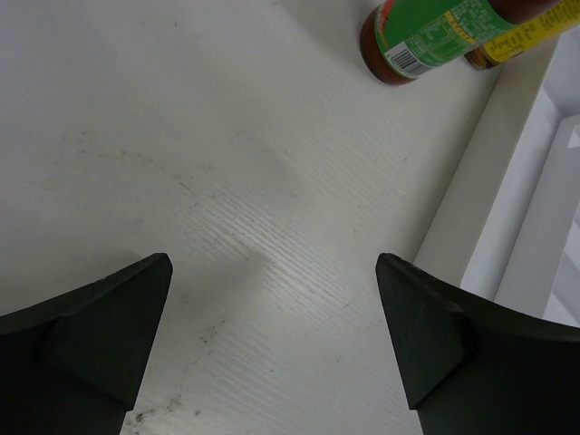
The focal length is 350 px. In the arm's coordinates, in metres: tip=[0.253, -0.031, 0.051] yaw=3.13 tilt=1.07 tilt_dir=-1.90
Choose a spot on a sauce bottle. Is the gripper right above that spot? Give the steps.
Sauce bottle: pixel (410, 36)
Spot straight below the gripper: (234, 261)
Error right in the image ~ 0.088 m
Error up in the image ~ 0.128 m
Image right, in the arm's axes = (cos(yaw), sin(yaw)) = (cos(3.13), sin(3.13)) = (-1.000, 0.012)
Image up, in the arm's axes = (-sin(yaw), cos(yaw)) = (-0.012, -1.000)
Move = error right * image right + error up * image up = 0.088 * (-1.000, 0.012) + 0.128 * (-0.012, -1.000) = (-0.090, -0.127) m
Goal = tip + move = (0.253, -0.031) + (-0.090, -0.127) = (0.163, -0.158) m
Length of the move = sqrt((-0.090)**2 + (-0.127)**2) = 0.156 m
Lined up (within 0.02 m)? 0.156 >= 0.02, so no
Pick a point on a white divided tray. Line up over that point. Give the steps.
White divided tray: pixel (498, 167)
Spot straight below the gripper: (234, 261)
Error right in the image ~ 0.170 m
Error up in the image ~ 0.061 m
Image right, in the arm's axes = (cos(yaw), sin(yaw)) = (cos(3.13), sin(3.13)) = (-1.000, 0.012)
Image up, in the arm's axes = (-sin(yaw), cos(yaw)) = (-0.012, -1.000)
Move = error right * image right + error up * image up = 0.170 * (-1.000, 0.012) + 0.061 * (-0.012, -1.000) = (-0.171, -0.059) m
Goal = tip + move = (0.253, -0.031) + (-0.171, -0.059) = (0.082, -0.090) m
Length of the move = sqrt((-0.171)**2 + (-0.059)**2) = 0.181 m
Already lined up (within 0.02 m)? 0.181 >= 0.02, so no
